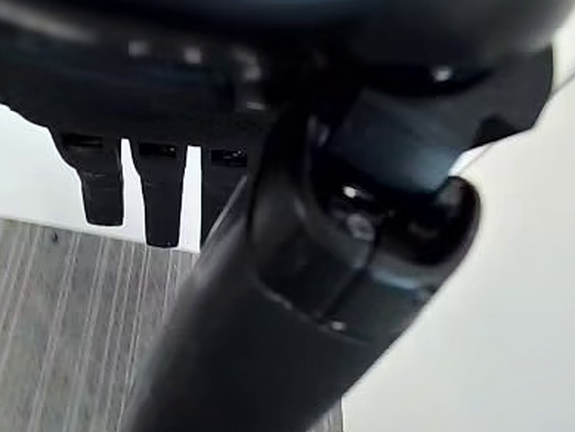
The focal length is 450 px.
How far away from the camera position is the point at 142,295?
778 millimetres

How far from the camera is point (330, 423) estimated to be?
77.8 centimetres

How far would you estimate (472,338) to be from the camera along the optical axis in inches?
21.50

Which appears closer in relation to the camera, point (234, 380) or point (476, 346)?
point (234, 380)

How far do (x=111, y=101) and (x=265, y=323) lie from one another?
3.8 centimetres

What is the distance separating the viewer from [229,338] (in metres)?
0.07

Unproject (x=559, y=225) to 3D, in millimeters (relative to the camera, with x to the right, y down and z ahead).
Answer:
(261, 11, 470)

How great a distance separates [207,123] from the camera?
0.222 ft

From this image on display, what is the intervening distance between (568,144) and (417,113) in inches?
19.59

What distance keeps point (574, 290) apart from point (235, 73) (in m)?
0.47

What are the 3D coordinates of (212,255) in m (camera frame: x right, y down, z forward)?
(-0.011, 0.006, 0.066)

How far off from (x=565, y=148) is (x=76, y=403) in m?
0.70

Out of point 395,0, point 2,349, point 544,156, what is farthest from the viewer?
point 2,349

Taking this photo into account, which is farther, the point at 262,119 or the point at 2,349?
the point at 2,349

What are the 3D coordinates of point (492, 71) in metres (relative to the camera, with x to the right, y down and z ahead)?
(0.024, -0.017, 0.058)

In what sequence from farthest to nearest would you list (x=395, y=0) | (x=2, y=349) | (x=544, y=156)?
(x=2, y=349) → (x=544, y=156) → (x=395, y=0)

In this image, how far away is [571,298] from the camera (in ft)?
1.45

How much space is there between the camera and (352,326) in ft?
0.20

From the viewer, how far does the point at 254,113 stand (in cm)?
6.4

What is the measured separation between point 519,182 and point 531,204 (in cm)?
3.2

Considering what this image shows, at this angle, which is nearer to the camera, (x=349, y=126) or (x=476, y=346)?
(x=349, y=126)

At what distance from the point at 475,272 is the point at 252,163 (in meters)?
0.55

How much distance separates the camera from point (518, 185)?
1.738 feet
